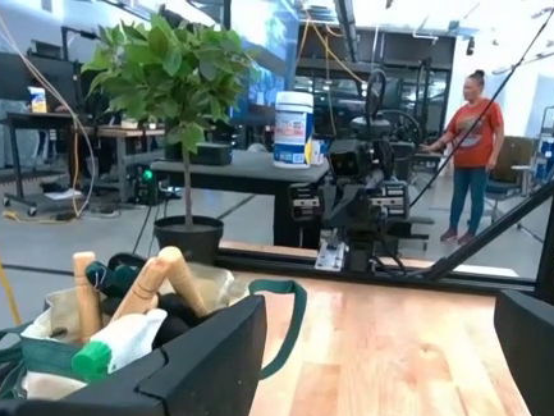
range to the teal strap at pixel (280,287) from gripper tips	27.5 cm
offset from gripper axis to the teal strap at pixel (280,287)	6.4 cm to the left; 11.7 cm down
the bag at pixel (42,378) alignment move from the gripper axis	18.1 cm to the left; 10.2 cm down
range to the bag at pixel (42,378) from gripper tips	22.9 cm
